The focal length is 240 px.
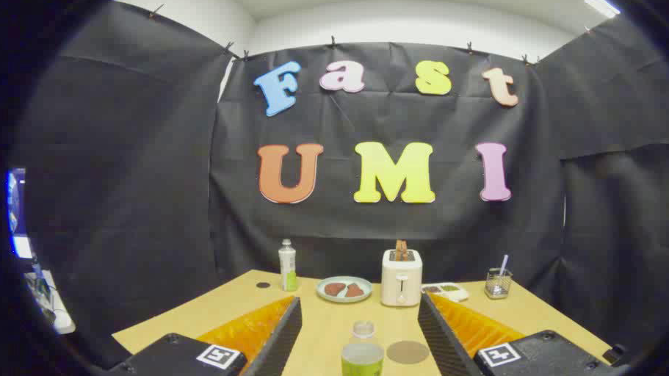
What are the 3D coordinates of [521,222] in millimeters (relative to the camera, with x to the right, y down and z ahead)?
(854, 167, 823)

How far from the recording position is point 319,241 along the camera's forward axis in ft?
3.17

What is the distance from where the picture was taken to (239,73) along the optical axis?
113.4cm

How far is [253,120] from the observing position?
111.4 centimetres

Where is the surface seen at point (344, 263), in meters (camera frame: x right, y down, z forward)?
(0.039, 0.357, 0.938)

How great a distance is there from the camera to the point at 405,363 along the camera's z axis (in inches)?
13.08

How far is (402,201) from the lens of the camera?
95.1cm

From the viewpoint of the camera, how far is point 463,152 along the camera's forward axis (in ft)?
3.08

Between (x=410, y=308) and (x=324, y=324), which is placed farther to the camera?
(x=410, y=308)

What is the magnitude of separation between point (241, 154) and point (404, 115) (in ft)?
2.60

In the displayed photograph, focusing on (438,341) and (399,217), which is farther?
(399,217)

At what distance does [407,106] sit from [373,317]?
1.01 meters

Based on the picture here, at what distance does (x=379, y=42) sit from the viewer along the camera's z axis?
1077mm

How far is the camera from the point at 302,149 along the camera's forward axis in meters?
1.06

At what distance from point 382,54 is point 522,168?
0.98 m

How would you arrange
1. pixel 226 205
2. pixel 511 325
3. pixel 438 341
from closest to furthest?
pixel 438 341 → pixel 511 325 → pixel 226 205

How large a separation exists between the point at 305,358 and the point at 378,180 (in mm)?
806

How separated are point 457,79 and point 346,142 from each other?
0.71 meters

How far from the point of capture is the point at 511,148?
86.9 centimetres

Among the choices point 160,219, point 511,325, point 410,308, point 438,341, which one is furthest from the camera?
point 160,219

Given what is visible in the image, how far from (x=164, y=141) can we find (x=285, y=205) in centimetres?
64.1

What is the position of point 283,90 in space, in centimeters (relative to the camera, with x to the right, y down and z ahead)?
(-27.5, -58.8, 112.9)
